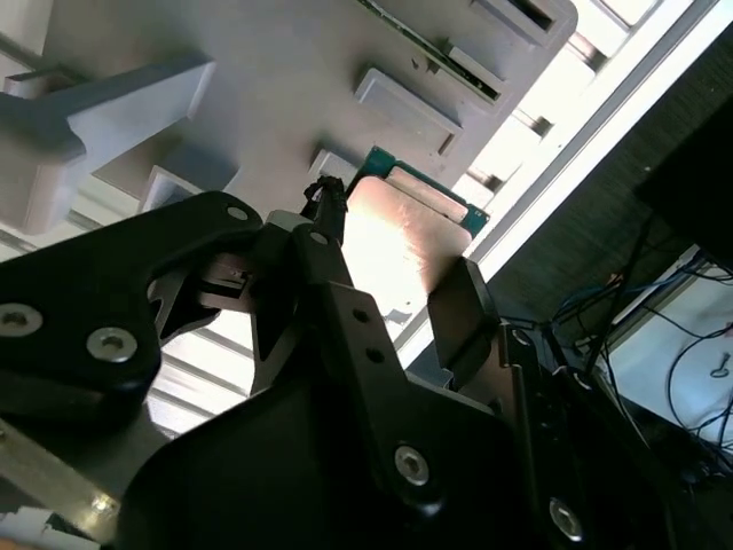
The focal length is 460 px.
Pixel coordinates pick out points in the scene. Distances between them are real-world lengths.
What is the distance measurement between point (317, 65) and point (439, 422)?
0.653 ft

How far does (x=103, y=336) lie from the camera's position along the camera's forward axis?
6.6cm

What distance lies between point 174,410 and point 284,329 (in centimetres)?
32.0

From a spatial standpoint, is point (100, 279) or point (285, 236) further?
point (285, 236)

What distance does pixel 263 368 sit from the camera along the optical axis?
10.2 cm

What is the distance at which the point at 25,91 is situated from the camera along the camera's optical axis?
8.06 inches

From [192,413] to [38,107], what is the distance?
304 mm

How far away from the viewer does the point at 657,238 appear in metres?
1.18

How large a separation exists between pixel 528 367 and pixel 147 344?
3.20 inches

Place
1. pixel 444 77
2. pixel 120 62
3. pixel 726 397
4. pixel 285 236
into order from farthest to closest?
pixel 726 397 → pixel 120 62 → pixel 444 77 → pixel 285 236

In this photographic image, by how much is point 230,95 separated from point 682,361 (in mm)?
1423

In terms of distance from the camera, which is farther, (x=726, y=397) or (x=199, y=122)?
(x=726, y=397)

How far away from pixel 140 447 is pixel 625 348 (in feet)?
4.53

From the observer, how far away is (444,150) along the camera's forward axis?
23.5 cm

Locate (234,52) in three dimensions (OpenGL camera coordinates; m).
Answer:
(-0.065, 0.109, -0.225)

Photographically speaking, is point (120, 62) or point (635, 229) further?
point (635, 229)

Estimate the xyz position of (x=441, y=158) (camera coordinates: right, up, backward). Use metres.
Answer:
(0.042, 0.062, -0.249)

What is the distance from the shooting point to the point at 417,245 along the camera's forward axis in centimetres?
15.2

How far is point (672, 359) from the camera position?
4.057ft

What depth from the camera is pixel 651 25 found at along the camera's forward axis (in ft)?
0.72

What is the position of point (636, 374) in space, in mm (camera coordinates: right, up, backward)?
(766, -290, -1270)

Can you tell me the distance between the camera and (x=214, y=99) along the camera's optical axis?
23.7cm

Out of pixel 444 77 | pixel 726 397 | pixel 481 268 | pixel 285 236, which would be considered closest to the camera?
pixel 285 236
